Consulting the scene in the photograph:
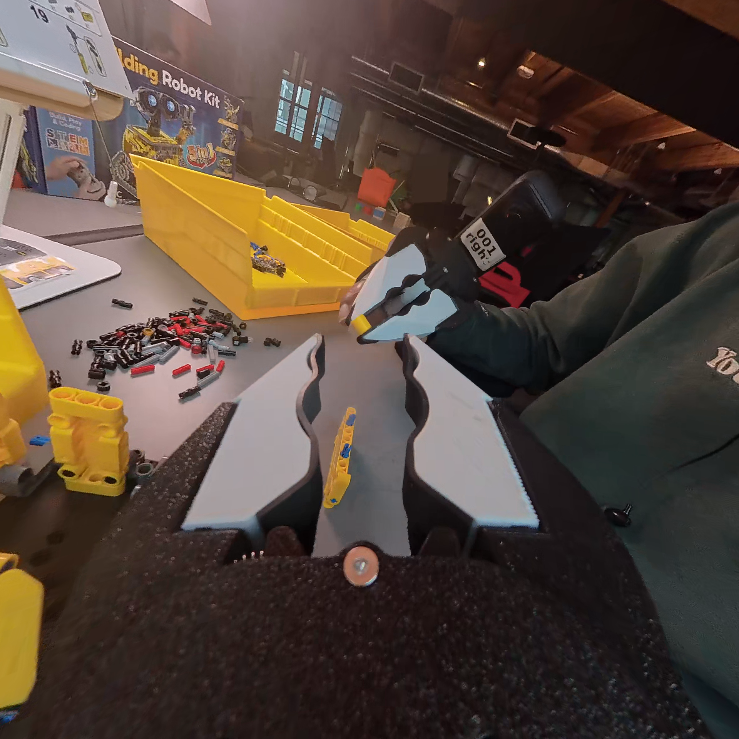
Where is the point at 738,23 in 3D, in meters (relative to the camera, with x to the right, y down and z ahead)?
(3.030, -2.841, 2.544)

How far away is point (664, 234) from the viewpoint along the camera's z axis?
0.331 metres

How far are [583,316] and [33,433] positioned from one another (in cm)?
50.7

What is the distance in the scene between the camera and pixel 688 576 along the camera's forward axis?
0.174m

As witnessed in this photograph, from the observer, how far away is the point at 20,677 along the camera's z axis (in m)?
0.087

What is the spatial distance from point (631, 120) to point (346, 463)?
22.242 feet

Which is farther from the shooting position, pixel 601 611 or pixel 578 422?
pixel 578 422

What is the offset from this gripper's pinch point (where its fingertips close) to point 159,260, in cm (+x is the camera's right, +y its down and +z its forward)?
(-28.4, -13.3, 26.7)

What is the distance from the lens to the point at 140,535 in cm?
6.0

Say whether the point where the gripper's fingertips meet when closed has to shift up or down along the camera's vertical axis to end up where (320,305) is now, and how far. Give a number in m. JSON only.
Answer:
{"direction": "up", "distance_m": 0.079}

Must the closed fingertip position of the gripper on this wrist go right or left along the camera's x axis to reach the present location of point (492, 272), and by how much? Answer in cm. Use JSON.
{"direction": "right", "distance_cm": 45.3}

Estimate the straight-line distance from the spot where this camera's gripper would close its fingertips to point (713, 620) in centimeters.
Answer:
22.7

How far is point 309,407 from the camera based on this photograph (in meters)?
0.101

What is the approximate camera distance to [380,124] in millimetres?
4676

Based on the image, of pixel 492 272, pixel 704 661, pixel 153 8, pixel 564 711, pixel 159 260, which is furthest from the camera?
pixel 492 272

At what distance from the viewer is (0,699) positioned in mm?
86

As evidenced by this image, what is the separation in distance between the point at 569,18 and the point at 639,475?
4.379 m

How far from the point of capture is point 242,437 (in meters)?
0.082

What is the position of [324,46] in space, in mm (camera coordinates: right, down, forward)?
(-569, -4095, 3934)

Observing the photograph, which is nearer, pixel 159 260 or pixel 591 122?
pixel 159 260

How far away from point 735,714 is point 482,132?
244.76 inches

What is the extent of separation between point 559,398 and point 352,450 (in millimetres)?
213

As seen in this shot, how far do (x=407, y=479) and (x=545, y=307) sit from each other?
1.457 ft

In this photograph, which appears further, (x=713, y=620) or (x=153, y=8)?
(x=153, y=8)

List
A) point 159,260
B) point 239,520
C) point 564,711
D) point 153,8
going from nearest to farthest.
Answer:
point 564,711
point 239,520
point 159,260
point 153,8

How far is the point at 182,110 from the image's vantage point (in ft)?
1.767

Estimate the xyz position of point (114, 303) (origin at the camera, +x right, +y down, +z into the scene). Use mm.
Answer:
(-253, -65, 309)
